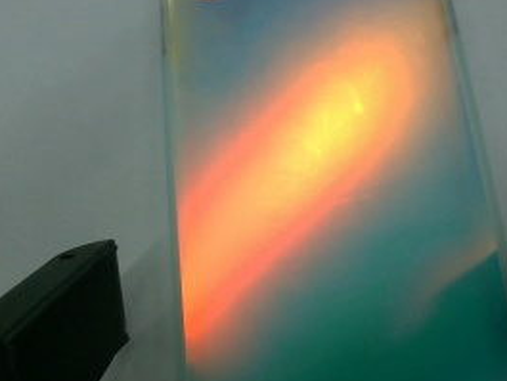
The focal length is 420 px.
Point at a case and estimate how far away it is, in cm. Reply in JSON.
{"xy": [333, 234], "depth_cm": 9.2}
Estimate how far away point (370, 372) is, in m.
0.086
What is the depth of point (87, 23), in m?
0.124
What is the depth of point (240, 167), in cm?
11.1
